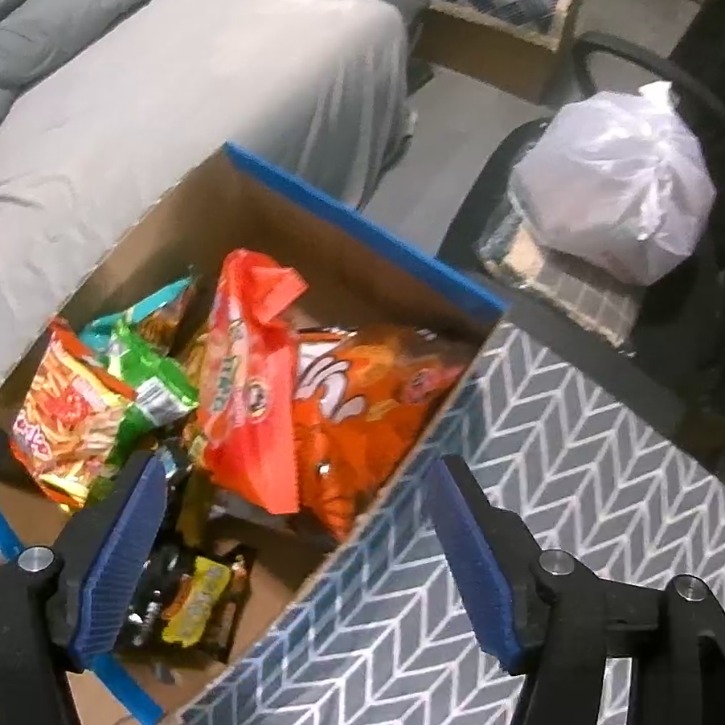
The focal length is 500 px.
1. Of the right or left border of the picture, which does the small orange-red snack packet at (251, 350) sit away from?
right
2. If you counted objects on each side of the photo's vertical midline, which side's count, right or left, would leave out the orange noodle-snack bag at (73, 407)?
right
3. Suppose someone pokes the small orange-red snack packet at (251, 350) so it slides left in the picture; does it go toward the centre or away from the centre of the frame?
away from the centre
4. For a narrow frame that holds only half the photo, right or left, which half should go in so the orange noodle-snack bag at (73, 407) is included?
left
